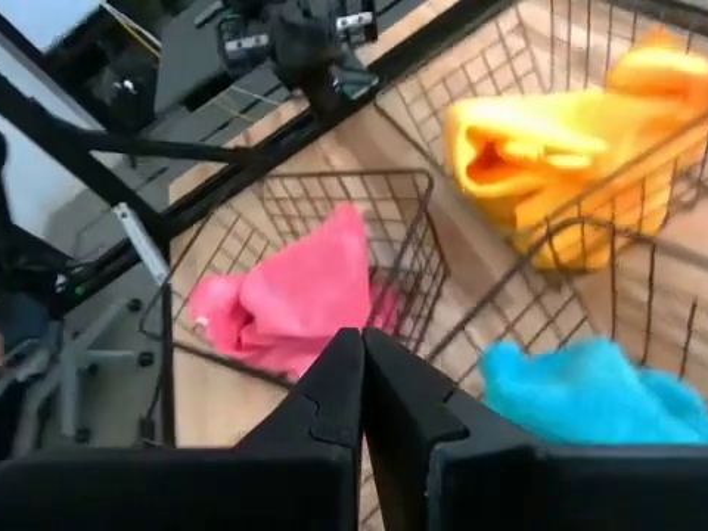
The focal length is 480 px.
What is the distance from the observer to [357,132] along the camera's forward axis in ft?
2.459

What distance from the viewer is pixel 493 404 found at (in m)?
0.275

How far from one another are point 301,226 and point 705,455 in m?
0.650

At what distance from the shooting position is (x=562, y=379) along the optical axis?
0.874ft

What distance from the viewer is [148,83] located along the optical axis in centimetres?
348.6

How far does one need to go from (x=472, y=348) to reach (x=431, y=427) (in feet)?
1.317

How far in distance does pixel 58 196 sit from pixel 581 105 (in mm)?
3924

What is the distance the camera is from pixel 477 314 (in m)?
0.468

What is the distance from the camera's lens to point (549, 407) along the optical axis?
0.824ft

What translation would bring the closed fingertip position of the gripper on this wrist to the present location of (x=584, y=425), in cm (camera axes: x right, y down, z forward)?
(10.8, 5.9, 12.9)

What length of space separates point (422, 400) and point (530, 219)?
369 mm

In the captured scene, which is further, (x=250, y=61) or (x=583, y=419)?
(x=250, y=61)

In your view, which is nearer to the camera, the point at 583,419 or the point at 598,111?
the point at 583,419

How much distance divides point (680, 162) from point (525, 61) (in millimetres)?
320

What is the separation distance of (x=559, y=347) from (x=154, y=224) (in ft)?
2.188

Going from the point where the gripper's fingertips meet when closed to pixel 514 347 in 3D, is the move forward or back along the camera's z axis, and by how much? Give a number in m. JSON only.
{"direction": "forward", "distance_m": 0.196}

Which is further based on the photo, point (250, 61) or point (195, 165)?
point (195, 165)

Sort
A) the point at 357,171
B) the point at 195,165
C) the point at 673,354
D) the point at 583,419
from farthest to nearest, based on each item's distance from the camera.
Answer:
the point at 195,165 > the point at 357,171 > the point at 673,354 > the point at 583,419

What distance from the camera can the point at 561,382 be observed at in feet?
0.863

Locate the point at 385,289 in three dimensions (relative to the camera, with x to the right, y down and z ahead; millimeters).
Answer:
(32, 25, 504)

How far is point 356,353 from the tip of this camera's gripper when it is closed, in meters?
0.020

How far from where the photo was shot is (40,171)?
3.375 metres

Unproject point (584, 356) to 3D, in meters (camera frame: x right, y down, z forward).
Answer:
(0.130, 0.052, 0.281)

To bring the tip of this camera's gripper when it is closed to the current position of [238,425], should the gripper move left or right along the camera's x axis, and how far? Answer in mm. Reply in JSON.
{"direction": "left", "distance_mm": 132}

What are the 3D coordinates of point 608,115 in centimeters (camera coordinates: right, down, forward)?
(22.1, -13.1, 43.3)

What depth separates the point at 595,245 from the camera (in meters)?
0.415

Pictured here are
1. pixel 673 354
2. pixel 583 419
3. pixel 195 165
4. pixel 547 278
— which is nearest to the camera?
pixel 583 419
